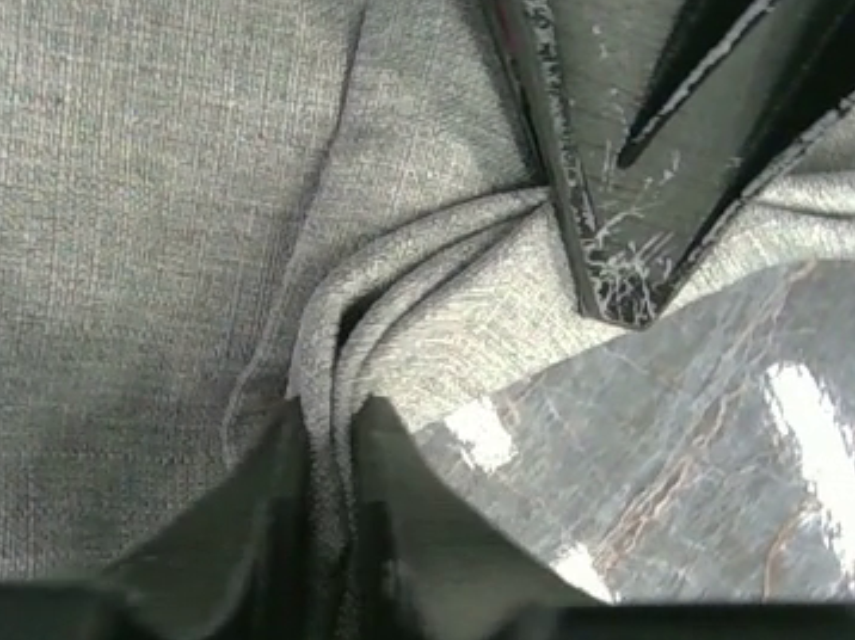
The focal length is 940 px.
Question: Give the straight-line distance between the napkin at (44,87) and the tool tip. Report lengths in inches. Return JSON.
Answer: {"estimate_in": 2.7}

